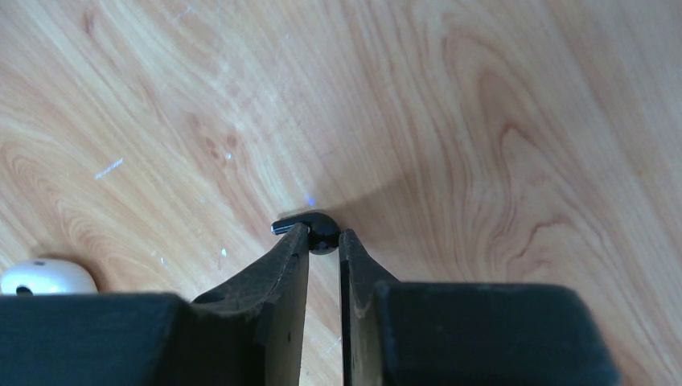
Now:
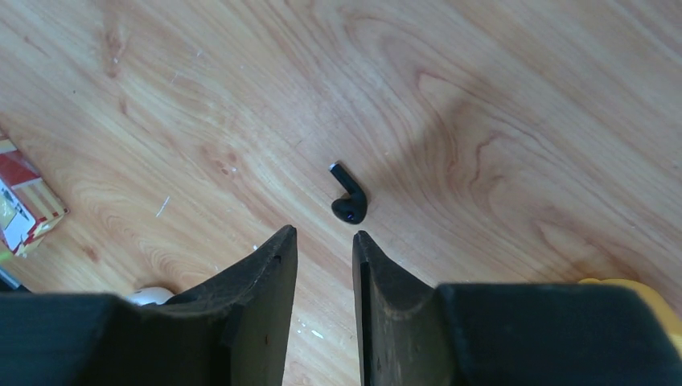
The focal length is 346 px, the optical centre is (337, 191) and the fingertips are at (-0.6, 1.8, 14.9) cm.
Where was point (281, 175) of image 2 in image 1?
[289, 182]
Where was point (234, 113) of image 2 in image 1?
[254, 89]
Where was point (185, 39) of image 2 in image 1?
out of view
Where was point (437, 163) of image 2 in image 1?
[484, 228]
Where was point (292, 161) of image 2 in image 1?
[311, 170]
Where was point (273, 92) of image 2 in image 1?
[319, 83]
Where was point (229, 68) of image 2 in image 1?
[269, 31]
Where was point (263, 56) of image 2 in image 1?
[323, 34]
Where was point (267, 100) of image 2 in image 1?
[307, 89]
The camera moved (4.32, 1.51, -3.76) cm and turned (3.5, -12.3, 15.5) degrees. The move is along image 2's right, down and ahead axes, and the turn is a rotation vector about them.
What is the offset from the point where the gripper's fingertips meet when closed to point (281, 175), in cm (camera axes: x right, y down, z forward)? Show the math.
In image 1: (289, 182)
Lens distortion: small
Corrected for the turn = (289, 182) rotated by (-3.5, 12.3, -15.5) degrees = (365, 206)
Disparity in x = 365 - 281 = 84 px
Pixels from centre = 365 - 337 = 28 px
Depth = (focal length * move right - pixels from centre * move ahead) / disparity = (346 * 4.32 - 28 * (-3.76)) / 84 = (1494.72 - (-105.28)) / 84 = 1600 / 84 = 19.0 cm
Right of the camera = (x - centre x) * depth / focal length = (281 - 337) * 19.0 / 346 = -3.1 cm
Down from the camera = (y - centre y) * depth / focal length = (175 - 191) * 19.0 / 346 = -0.9 cm
Offset = (right, down, depth) - fingertips = (-3.1, -0.9, 19.0) - (-0.6, 1.8, 14.9) = (-2.5, -2.7, 4.1) cm
Would closing now pinch that exact spot? no
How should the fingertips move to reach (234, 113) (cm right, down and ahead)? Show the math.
In image 1: (254, 89)
Lens distortion: small
Corrected for the turn = (254, 89) rotated by (-3.5, 12.3, -15.5) degrees = (309, 129)
Disparity in x = 309 - 234 = 75 px
Pixels from centre = 309 - 337 = -28 px
Depth = (focal length * move right - pixels from centre * move ahead) / disparity = (346 * 4.32 - (-28) * (-3.76)) / 75 = (1494.72 - 105.28) / 75 = 1389.44 / 75 = 18.5 cm
Right of the camera = (x - centre x) * depth / focal length = (234 - 337) * 18.5 / 346 = -5.5 cm
Down from the camera = (y - centre y) * depth / focal length = (113 - 191) * 18.5 / 346 = -4.2 cm
Offset = (right, down, depth) - fingertips = (-5.5, -4.2, 18.5) - (-0.6, 1.8, 14.9) = (-4.9, -6.0, 3.6) cm
Would closing now pinch that exact spot? no
